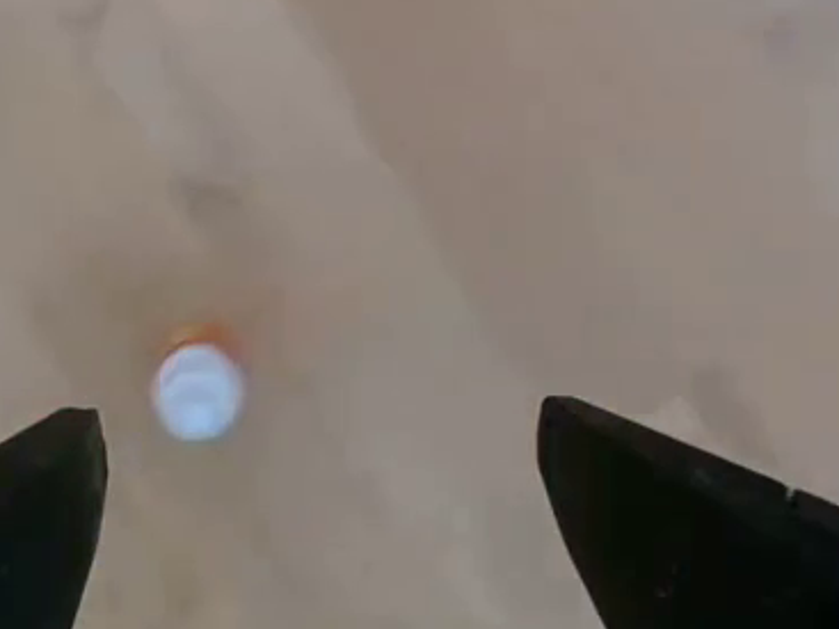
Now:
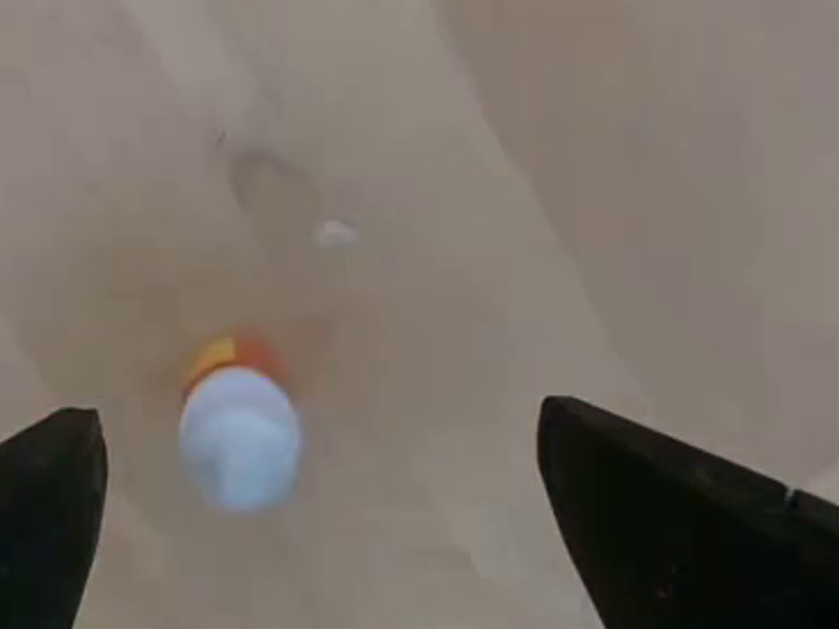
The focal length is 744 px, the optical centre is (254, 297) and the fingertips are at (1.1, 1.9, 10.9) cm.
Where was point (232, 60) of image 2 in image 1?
[189, 123]
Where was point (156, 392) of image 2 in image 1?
[138, 364]
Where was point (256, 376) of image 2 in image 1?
[212, 349]
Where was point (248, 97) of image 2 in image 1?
[202, 151]
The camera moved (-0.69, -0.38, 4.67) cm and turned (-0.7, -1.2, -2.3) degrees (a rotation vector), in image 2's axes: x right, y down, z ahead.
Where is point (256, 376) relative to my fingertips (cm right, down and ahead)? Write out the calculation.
In image 1: (212, 349)
Lens distortion: small
Without the rotation = (212, 349) rotated by (0.7, 1.2, 2.3) degrees = (226, 338)
Parallax in y = 338 - 376 = -38 px
Pixels from centre = 338 - 297 = 41 px
Depth = (focal length · move down - pixels from centre · move ahead) / parallax = (744 · (-0.38) - 41 · 4.67) / (-38) = (-282.72 - 191.47) / (-38) = -474.19 / (-38) = 12.5 cm
Right of the camera = (x - centre x) · depth / focal length = (256 - 254) · 12.5 / 744 = 0.0 cm
Down from the camera = (y - centre y) · depth / focal length = (376 - 297) · 12.5 / 744 = 1.3 cm
From the fingertips = (right, down, depth) - fingertips = (0.0, 1.3, 12.5) - (1.1, 1.9, 10.9) = (-1.1, -0.6, 1.6) cm
Between the fingers? no
